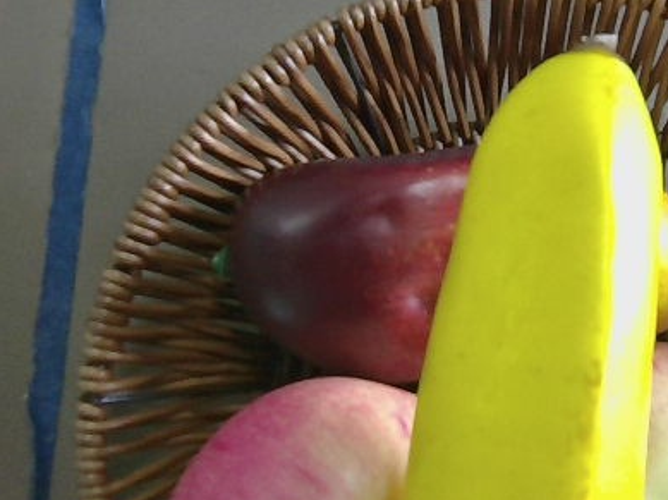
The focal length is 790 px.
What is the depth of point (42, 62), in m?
0.240
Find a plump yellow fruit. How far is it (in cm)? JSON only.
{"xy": [526, 480], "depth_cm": 10.7}
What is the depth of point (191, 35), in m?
0.244
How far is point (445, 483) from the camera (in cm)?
11.4
